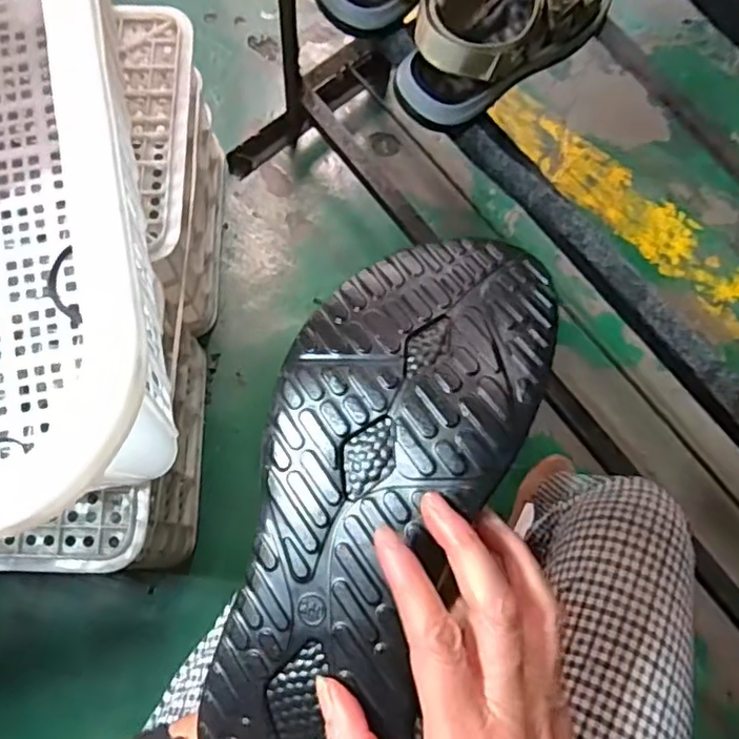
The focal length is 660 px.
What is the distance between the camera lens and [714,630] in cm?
99.3

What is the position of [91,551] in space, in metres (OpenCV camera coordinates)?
(-0.294, 0.192, 0.663)

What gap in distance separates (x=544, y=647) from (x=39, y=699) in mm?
916

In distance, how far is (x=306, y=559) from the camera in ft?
0.944

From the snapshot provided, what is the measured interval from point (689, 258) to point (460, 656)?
41.58 inches

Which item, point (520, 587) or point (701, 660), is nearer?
point (520, 587)

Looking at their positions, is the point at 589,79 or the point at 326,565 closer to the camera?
the point at 326,565

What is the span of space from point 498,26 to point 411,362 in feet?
1.723

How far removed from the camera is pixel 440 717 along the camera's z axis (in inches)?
9.16

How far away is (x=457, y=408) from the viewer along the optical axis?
28.9 centimetres

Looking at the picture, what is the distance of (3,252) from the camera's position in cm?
70.7

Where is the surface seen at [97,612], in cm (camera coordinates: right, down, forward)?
(-40.1, 35.7, 92.1)

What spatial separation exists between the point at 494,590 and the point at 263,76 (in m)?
1.098

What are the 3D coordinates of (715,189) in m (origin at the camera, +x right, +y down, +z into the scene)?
(0.566, -0.297, 1.170)

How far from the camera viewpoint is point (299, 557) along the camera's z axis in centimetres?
28.8

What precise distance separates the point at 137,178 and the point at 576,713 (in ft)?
2.235

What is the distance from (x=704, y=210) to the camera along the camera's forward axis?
1168 mm

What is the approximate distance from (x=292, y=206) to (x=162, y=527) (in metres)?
0.572

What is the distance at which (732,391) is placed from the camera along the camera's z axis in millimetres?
662

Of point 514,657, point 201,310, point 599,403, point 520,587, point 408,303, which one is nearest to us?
point 514,657

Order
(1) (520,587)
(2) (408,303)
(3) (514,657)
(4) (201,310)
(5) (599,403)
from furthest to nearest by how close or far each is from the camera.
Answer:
(5) (599,403) → (4) (201,310) → (2) (408,303) → (1) (520,587) → (3) (514,657)

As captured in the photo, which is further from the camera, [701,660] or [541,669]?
[701,660]

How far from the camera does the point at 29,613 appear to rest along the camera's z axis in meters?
0.895
